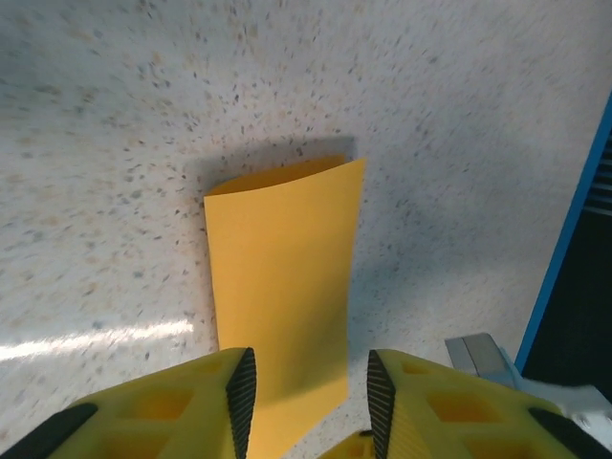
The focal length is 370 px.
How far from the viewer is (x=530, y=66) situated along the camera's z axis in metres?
0.328

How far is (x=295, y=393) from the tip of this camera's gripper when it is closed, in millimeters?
173

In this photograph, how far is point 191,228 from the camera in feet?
0.558

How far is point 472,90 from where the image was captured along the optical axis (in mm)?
281

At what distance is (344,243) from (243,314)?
0.078 m

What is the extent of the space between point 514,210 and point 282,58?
330mm

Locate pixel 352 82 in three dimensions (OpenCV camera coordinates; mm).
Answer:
(26, -81, 205)

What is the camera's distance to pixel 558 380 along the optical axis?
60.1 centimetres

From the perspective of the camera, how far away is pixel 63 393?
155 millimetres

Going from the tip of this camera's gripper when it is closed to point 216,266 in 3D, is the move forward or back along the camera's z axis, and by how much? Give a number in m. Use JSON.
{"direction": "forward", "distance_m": 0.086}

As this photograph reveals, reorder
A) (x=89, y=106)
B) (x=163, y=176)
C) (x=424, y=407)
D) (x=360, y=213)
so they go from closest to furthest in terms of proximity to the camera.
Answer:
(x=424, y=407) < (x=89, y=106) < (x=163, y=176) < (x=360, y=213)

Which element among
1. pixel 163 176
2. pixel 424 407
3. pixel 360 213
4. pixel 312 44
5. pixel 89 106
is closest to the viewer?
pixel 424 407

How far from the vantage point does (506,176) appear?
14.18 inches

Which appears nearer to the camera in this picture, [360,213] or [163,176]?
[163,176]

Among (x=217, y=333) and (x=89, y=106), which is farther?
(x=217, y=333)

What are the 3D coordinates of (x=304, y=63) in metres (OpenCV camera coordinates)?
(-0.001, -0.081, 0.182)

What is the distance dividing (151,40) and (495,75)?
26.8 cm

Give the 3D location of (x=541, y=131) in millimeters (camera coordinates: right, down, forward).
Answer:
(245, -101, 382)

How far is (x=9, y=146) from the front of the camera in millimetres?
121

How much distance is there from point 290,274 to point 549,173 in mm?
377

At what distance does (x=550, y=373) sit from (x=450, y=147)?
1.748ft

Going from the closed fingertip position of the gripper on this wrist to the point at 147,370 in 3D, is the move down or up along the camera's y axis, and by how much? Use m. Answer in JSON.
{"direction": "down", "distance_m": 0.033}

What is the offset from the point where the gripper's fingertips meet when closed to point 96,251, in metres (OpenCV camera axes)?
(-0.085, -0.025, 0.054)

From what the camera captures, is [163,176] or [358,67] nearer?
[163,176]

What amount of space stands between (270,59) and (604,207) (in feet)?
2.028

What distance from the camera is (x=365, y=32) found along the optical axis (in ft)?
0.657

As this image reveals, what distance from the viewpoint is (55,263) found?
139mm
